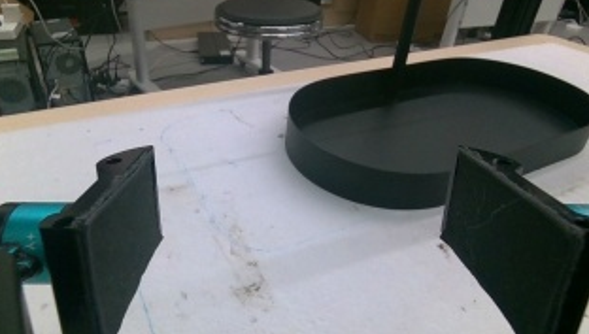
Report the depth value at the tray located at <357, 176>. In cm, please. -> The camera is 27.2cm from the tray located at <357, 176>.
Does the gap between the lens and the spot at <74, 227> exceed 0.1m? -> No.
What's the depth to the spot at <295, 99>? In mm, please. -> 349mm or so.
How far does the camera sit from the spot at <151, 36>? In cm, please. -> Its depth is about 230.2cm.
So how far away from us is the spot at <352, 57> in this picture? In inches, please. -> Close to 95.2in.
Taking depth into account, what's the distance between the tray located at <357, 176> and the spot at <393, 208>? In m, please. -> approx 0.034m
